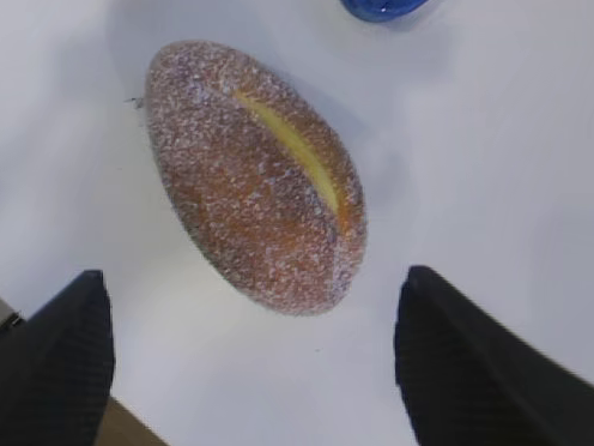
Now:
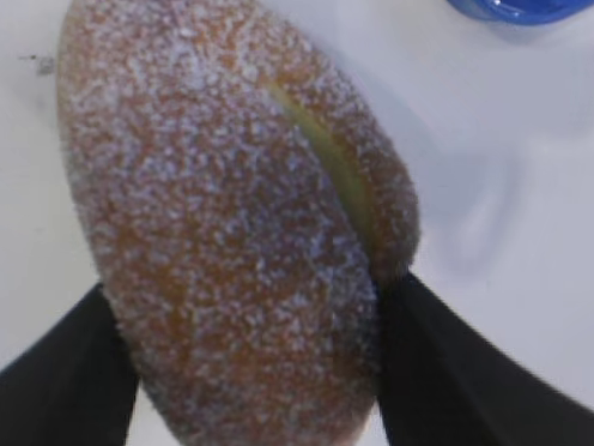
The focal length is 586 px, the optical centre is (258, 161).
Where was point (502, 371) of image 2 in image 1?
on the gripper
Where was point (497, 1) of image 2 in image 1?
[378, 9]
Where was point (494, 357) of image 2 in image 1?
on the gripper
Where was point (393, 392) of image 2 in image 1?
on the gripper
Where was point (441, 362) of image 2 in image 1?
on the gripper
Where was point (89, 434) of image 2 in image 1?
on the gripper
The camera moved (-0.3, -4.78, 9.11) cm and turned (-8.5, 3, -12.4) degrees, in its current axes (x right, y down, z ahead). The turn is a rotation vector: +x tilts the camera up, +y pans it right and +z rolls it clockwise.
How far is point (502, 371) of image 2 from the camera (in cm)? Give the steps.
Match in image 1: it moves with the camera, so can't triangulate
Depth by eye ≈ 8.0 cm
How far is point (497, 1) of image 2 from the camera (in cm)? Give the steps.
Match in image 1: (378, 9)
Lens distortion: small
With the camera's turn undone = (378, 9) rotated by (8.5, -3, 12.4) degrees = (392, -57)
Disparity in x = 392 - 497 = -105 px
Pixels from centre = 392 - 258 = 134 px
Depth = (focal length · move right - pixels from centre · move ahead) / disparity = (586 · (-0.3) - 134 · 9.11) / (-105) = (-175.8 - 1220.74) / (-105) = -1396.54 / (-105) = 13.3 cm
